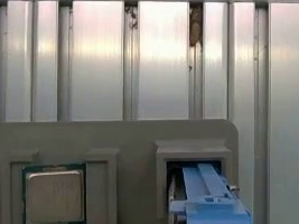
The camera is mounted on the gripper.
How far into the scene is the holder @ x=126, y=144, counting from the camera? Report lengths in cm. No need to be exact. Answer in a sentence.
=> The holder @ x=126, y=144 is at a depth of 26 cm.
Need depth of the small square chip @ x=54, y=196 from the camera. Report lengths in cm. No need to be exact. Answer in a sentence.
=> The small square chip @ x=54, y=196 has a depth from the camera of 26 cm.
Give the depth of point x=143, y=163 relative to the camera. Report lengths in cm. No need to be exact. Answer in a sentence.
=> From the lens, point x=143, y=163 is about 26 cm away.
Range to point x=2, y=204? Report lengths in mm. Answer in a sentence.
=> The camera sees point x=2, y=204 at a depth of 259 mm.
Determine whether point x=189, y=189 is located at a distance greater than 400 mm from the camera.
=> no
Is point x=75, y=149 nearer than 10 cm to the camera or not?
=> no
